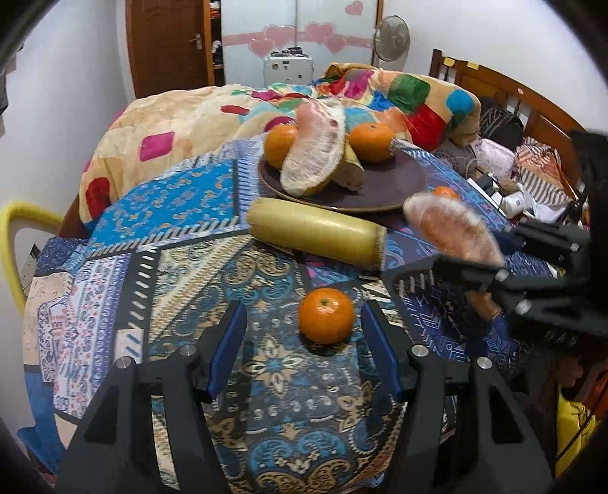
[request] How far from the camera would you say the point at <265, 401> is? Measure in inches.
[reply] About 4.3in
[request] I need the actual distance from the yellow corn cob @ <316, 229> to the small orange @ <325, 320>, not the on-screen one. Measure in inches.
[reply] About 2.7in
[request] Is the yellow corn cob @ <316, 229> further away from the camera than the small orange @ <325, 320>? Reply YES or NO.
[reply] YES
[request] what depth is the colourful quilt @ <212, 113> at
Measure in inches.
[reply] About 19.6in
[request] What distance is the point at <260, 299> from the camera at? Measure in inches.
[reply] About 6.2in
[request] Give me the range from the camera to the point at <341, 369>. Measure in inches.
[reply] About 4.8in
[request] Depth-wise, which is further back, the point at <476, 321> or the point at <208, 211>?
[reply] The point at <208, 211>
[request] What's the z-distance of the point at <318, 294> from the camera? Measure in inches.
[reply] About 5.2in
